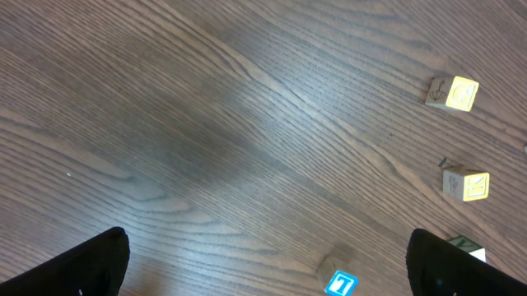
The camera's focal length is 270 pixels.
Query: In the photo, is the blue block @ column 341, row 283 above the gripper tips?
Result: no
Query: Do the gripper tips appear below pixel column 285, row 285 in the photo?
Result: no
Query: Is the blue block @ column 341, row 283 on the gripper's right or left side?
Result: right
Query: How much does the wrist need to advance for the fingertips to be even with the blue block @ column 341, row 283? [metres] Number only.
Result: 0.129
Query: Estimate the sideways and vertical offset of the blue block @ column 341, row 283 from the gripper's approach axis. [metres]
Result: right 0.085 / down 0.192
